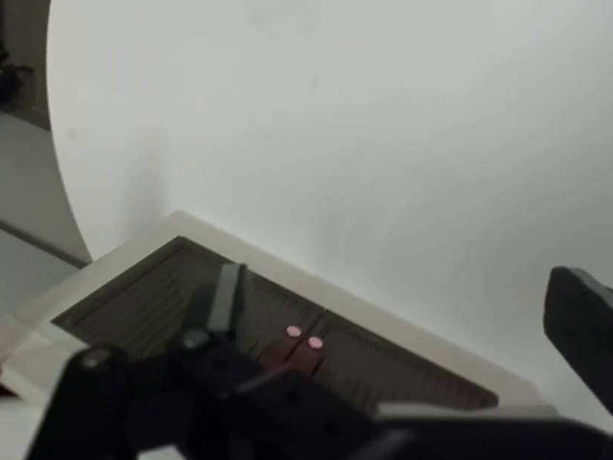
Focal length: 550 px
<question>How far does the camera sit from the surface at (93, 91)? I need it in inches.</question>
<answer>26.9 in.</answer>
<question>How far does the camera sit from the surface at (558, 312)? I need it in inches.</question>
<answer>6.2 in.</answer>
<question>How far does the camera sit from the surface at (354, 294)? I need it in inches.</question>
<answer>25.2 in.</answer>
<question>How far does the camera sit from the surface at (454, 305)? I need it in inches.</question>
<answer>23.5 in.</answer>
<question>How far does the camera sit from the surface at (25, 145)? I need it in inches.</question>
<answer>59.8 in.</answer>
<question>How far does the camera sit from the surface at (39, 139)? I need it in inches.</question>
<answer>62.0 in.</answer>
